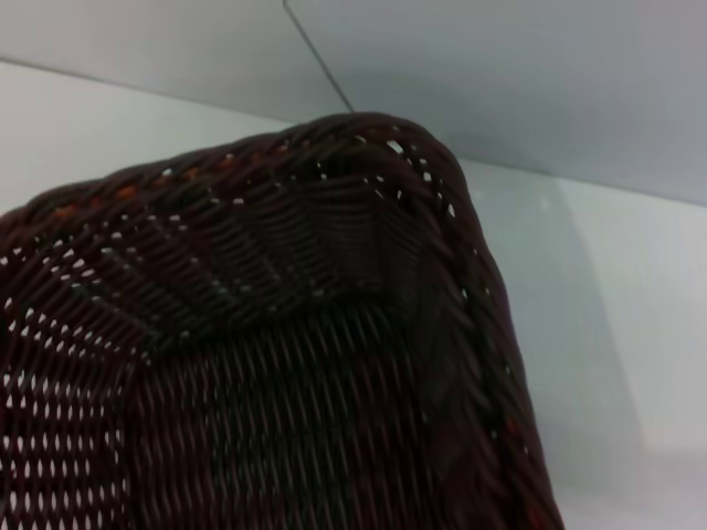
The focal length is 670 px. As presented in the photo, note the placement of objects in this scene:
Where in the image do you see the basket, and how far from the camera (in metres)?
(277, 332), 0.323 metres

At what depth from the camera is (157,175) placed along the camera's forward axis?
0.256 metres

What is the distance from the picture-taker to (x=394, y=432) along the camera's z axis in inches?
11.44

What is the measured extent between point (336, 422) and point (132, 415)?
0.347ft

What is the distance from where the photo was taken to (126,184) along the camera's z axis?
258 millimetres

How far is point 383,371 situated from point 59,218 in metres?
0.148

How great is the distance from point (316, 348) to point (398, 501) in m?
0.077

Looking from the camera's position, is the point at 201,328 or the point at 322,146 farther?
the point at 201,328

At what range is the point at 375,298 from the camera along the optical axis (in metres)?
0.310

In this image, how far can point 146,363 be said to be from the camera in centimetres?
33.7

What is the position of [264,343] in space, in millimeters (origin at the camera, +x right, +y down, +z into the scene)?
(-47, 38, 324)

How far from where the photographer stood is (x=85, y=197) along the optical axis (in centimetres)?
25.9

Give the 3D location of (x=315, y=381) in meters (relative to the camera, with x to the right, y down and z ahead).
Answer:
(-0.021, 0.053, 0.309)

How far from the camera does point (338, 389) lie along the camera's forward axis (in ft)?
0.998

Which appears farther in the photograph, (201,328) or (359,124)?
(201,328)

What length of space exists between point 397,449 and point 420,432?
0.013m

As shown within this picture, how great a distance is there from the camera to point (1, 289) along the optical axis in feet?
0.901
